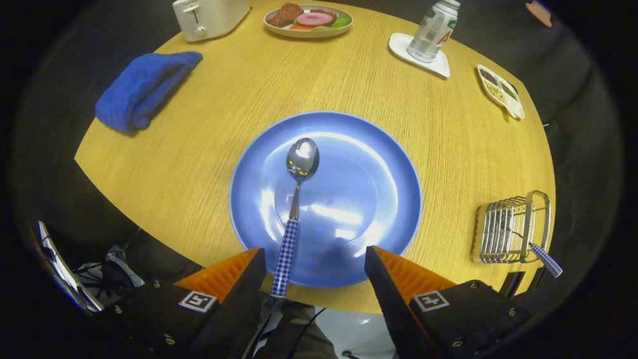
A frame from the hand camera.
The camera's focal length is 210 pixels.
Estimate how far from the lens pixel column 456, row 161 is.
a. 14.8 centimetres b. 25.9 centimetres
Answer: b
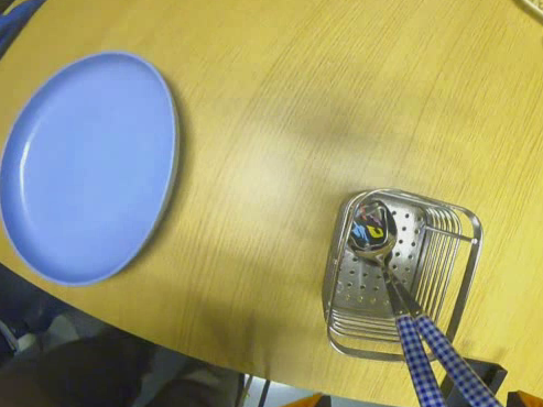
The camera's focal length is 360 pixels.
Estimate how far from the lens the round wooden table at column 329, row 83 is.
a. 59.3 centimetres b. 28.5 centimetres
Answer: b
